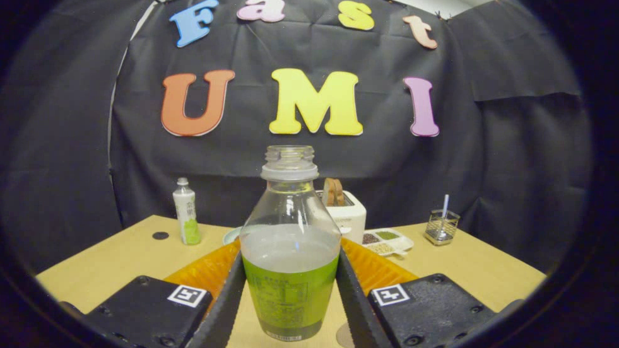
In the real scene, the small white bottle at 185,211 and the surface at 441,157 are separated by 37.7 in, point to point.
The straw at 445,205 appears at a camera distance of 20.1 in.
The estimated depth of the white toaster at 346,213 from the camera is 16.4 in.
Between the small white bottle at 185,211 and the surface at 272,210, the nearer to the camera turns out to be the surface at 272,210.
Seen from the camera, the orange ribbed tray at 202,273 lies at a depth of 3.5 in.
